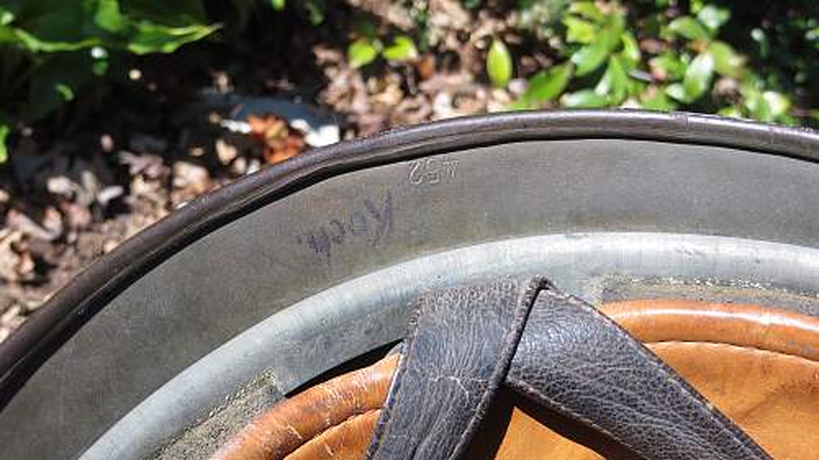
[request] I'd like the distance from the camera to the leather strap @ <541, 374>.
[reply] Its depth is about 207 mm.
[request] distance from the handwritten name @ <352, 228> to the leather strap @ <541, 374>?
[reply] Estimated: 41 mm.
[request] Please tell me the depth of the handwritten name @ <352, 228> as seen from the camera.
[reply] It's about 232 mm away.
[request] What's the depth of the spot at pixel <58, 360> in this frame?
[reply] Estimated at 213 mm.
